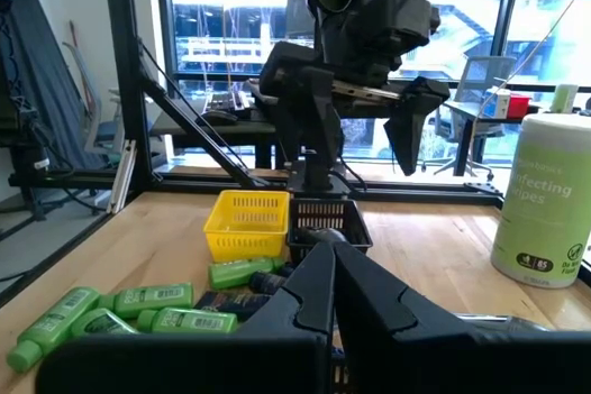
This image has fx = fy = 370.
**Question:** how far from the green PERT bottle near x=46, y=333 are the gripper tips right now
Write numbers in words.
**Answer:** Three hundred sixty millimetres

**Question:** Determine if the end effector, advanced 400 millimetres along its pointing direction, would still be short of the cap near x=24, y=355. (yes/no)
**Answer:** No

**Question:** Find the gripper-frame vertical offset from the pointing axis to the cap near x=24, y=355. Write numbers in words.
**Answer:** Down: one hundred ninety-three millimetres

